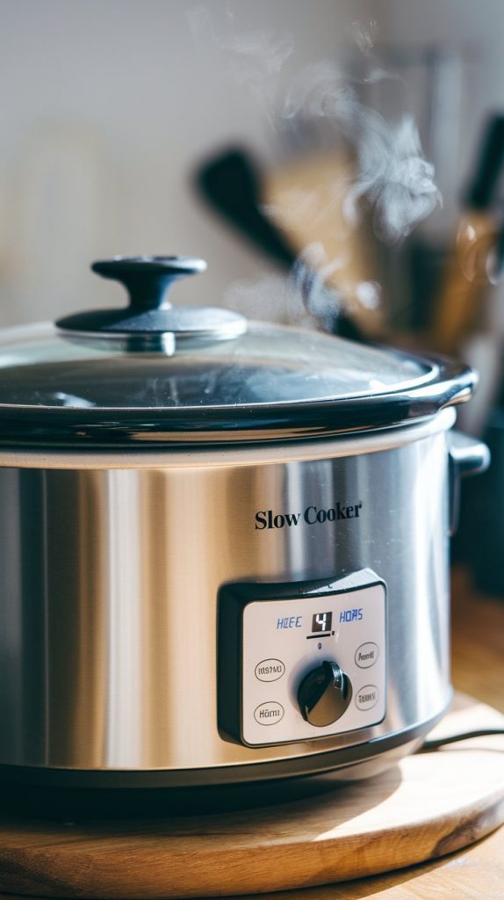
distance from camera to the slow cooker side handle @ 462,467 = 1034 mm.
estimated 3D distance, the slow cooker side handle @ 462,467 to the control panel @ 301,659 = 200 mm.
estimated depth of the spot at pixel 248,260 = 1444 mm.
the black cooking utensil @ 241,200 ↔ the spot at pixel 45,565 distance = 620 mm.
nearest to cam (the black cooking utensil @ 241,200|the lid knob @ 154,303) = The lid knob.
